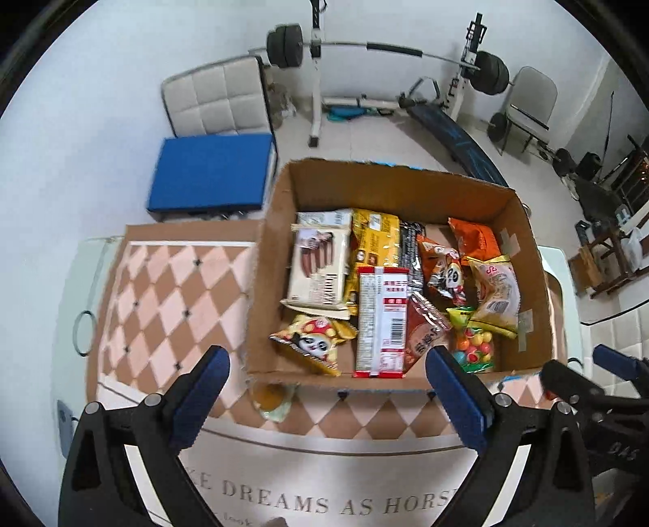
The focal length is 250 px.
Question: What depth does the camera see pixel (247,164) at? Report lengths in mm. Roughly is fine.
Answer: Approx. 732mm

Question: What depth does the camera see pixel (312,162) at? Report lengths in mm. Roughly is fine.
Answer: Approx. 286mm

Question: What depth does the camera see pixel (364,90) at? Report lengths in mm. Roughly is fine.
Answer: Approx. 1502mm

Question: What depth does the camera see pixel (282,380) at? Report lengths in mm. Roughly is fine.
Answer: Approx. 202mm

Question: What depth does the camera see pixel (156,282) at? Report lengths in mm. Roughly is fine.
Answer: Approx. 353mm

Question: What depth does the camera see pixel (422,197) at? Report lengths in mm. Roughly is fine.
Answer: Approx. 320mm

Question: At what distance from the camera does pixel (279,297) appear? Report lengths in mm. Roughly is fine.
Answer: Approx. 296mm

